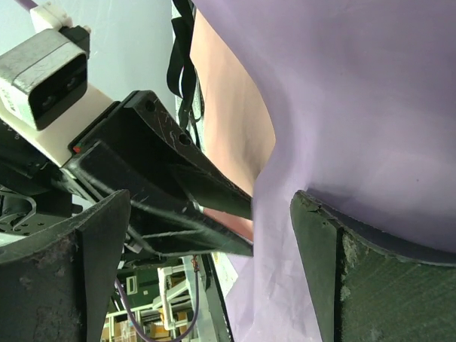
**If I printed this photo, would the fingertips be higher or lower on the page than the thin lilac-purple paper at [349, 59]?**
lower

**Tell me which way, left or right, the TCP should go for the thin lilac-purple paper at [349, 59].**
right

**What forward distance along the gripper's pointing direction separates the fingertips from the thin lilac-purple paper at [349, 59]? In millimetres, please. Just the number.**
14

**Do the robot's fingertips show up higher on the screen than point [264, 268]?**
yes

